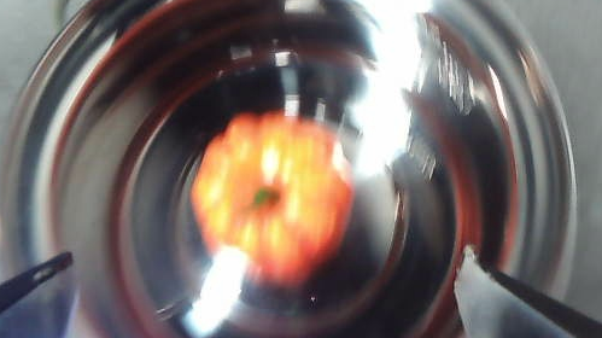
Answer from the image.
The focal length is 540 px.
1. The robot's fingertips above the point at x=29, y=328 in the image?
Yes.
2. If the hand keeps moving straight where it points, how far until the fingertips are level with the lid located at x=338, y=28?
Something like 17 cm.
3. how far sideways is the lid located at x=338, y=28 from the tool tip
I'd say 4 cm to the right.
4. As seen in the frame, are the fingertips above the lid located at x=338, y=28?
No.
